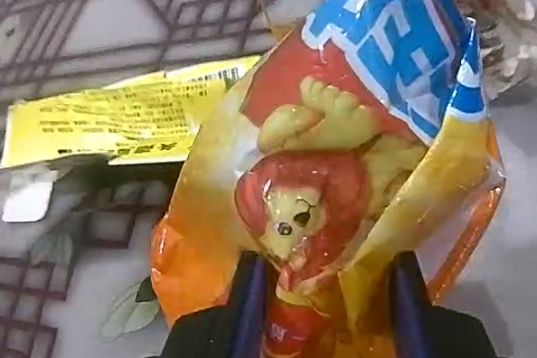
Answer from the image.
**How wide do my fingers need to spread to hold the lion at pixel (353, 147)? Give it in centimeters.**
about 2.7 cm

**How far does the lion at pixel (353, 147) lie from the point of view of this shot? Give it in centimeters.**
about 10.8 cm

